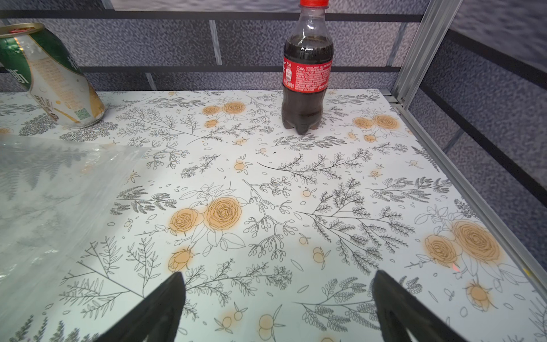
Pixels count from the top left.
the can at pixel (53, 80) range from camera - 25.0 centimetres.
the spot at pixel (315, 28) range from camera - 21.9 centimetres.
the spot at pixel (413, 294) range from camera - 16.1 centimetres.
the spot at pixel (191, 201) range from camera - 21.9 centimetres.
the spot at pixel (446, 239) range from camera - 19.3 centimetres.
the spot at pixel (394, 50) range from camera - 39.8 centimetres.
